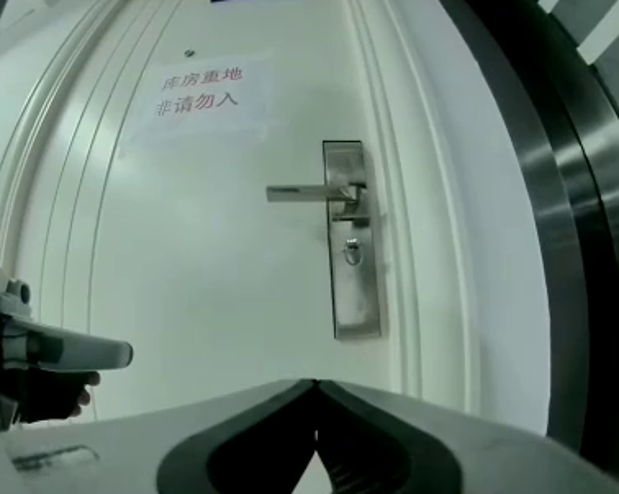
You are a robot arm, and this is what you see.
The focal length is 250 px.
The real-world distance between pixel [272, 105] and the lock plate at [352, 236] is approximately 11.7 inches.
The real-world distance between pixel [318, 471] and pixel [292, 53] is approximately 31.1 inches.
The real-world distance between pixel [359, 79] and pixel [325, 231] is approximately 13.2 inches.
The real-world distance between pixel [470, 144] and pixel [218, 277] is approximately 19.4 inches.
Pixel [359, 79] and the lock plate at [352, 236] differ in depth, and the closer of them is the lock plate at [352, 236].
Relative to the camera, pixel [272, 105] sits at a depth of 17.1 inches.
